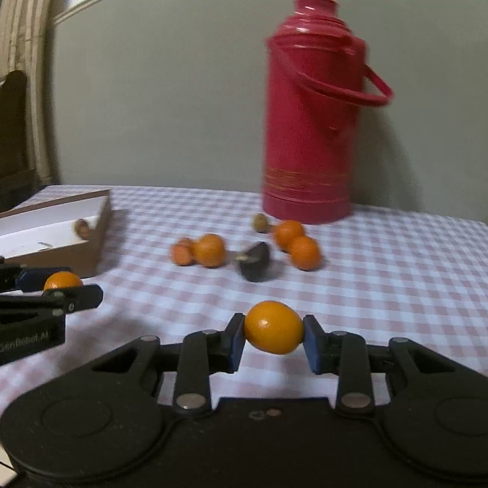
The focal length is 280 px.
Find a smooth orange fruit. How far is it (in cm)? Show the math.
Location: (274, 327)
Edge pixels: (266, 352), (282, 303)
Span in pixels = √((282 − 266)² + (352 − 303)²) = 52 px
Actual span ≈ 2.5 cm
Distance from the camera = focal length × actual span ÷ span in pixels = 280 × 2.5 ÷ 52 = 13.5 cm
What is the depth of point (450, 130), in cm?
42.8
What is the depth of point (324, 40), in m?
0.290
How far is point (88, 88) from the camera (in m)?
0.514
